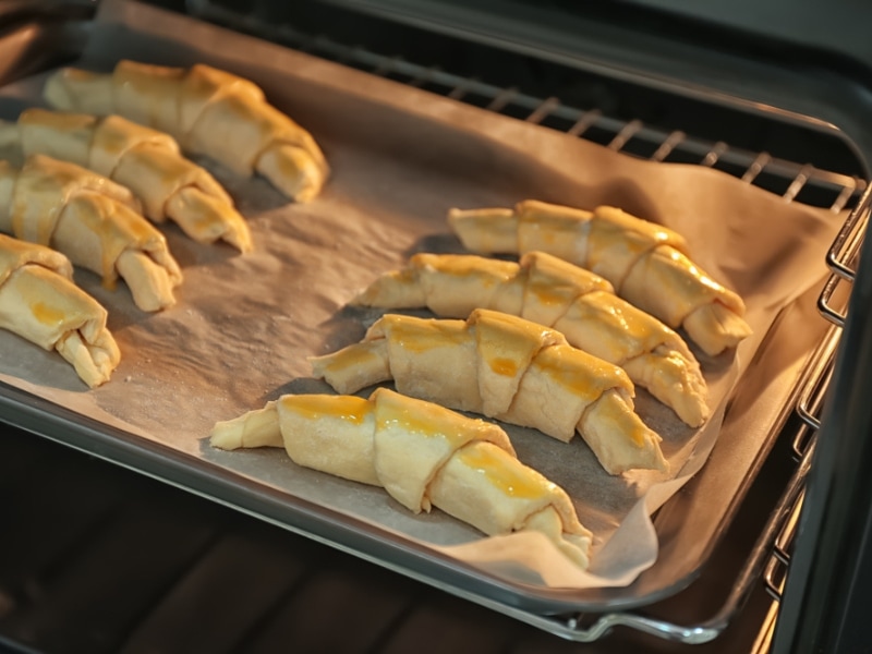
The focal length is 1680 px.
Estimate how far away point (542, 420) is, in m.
0.645
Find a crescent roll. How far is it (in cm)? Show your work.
Pixel: (416, 460)
Edges: (217, 424), (590, 532)
Size in the image = sqrt((590 - 217)^2 + (532 - 424)^2) = 388 px
Real size: about 14.0 cm
Distance from the camera = focal length * real size / size in the image = 1680 * 14.0 / 388 = 60.6 cm
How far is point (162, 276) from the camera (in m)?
0.712
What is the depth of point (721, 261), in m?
0.742
